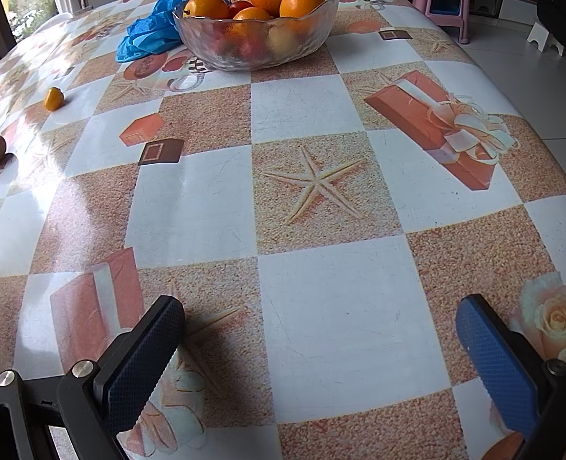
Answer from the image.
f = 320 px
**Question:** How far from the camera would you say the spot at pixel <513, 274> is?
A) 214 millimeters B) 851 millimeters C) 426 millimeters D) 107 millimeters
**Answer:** D) 107 millimeters

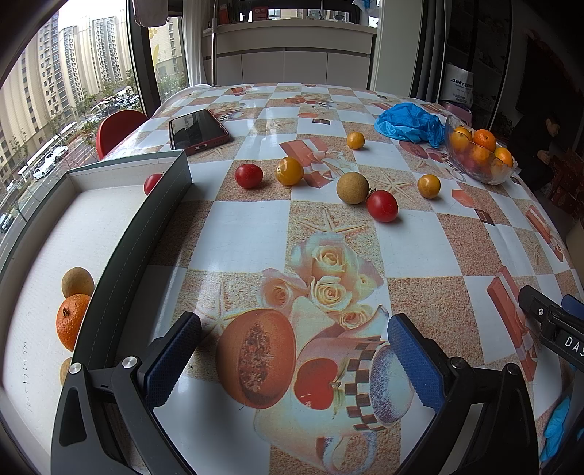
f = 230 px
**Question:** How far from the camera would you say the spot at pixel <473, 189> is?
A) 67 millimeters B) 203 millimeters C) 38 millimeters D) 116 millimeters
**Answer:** B) 203 millimeters

